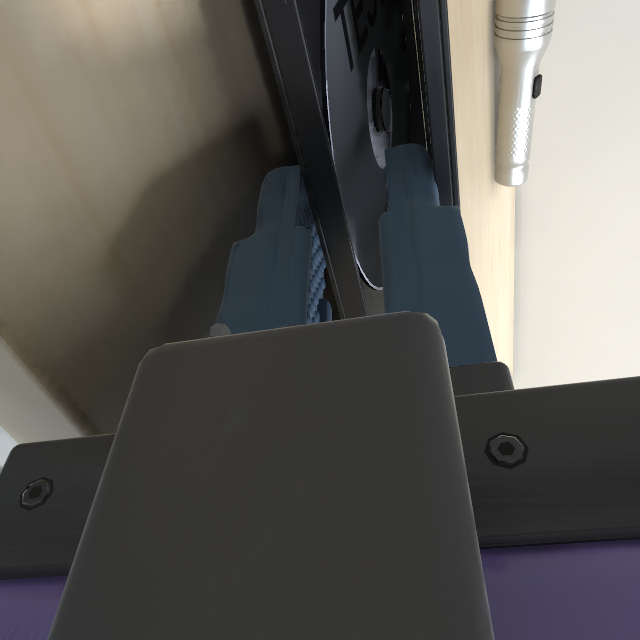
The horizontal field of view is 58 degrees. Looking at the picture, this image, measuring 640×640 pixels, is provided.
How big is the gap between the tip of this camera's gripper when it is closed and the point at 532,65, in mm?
388

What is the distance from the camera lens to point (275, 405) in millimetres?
51

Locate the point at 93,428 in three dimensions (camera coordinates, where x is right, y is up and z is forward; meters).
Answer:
(-0.042, -0.020, 0.107)

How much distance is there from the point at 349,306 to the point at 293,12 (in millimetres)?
80

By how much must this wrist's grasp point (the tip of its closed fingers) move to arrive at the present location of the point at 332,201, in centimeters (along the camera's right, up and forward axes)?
(-0.6, -0.2, -1.2)

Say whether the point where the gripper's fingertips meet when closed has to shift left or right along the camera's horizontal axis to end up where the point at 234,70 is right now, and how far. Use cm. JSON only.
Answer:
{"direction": "left", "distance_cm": 2.9}

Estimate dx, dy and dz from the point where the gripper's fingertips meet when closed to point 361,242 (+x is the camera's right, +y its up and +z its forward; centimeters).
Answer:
(0.4, -0.8, 1.8)

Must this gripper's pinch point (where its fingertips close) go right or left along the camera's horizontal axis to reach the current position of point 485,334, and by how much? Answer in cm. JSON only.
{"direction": "right", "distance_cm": 1.8}

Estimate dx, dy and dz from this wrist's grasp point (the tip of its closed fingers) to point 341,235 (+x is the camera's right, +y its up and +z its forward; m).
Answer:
(-0.003, -0.010, -0.005)

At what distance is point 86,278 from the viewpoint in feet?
0.333

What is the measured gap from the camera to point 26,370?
95 millimetres

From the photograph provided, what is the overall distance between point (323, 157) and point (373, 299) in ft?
0.260

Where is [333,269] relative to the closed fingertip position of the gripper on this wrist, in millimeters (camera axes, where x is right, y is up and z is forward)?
(-5, -18, 4)

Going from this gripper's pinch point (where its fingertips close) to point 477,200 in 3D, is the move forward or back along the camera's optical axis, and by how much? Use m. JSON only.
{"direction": "forward", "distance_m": 0.316}

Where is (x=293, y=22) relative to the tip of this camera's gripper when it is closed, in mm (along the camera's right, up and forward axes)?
(-14, 27, -41)

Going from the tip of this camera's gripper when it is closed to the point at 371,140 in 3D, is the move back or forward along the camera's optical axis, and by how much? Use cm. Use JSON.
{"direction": "forward", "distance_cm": 2.8}

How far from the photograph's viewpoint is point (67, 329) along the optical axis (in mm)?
99

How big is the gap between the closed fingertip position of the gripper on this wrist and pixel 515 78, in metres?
0.387

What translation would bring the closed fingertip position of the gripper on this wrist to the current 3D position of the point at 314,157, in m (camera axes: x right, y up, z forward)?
(-0.010, 0.006, -0.020)
